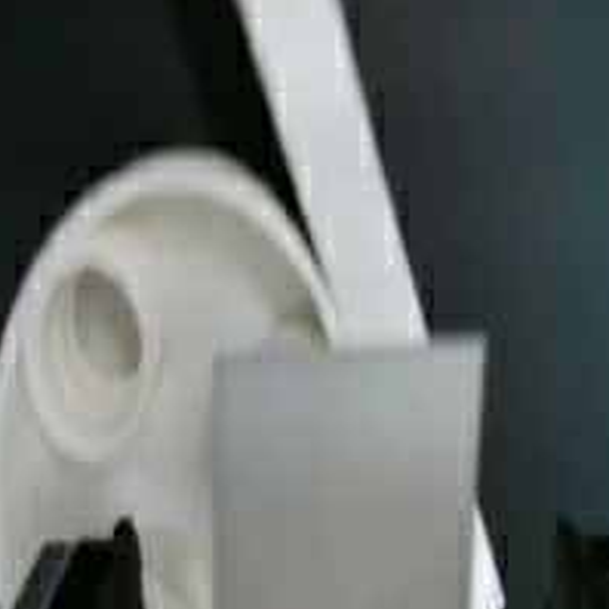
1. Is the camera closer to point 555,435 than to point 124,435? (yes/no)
no
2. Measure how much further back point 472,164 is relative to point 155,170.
3.7 centimeters
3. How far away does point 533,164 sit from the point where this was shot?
16.3 centimeters
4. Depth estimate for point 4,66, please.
14.3 centimeters
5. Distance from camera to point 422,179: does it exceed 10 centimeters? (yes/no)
yes
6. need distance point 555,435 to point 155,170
14.6 centimeters
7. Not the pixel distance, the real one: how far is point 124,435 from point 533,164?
13.7 centimeters
